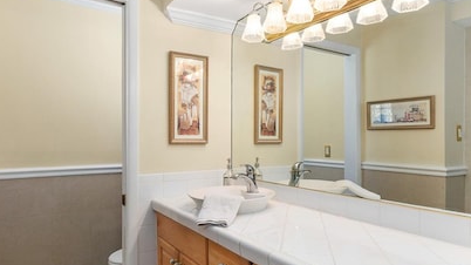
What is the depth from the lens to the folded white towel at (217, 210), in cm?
136.2
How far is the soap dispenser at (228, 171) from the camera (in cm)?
206.0
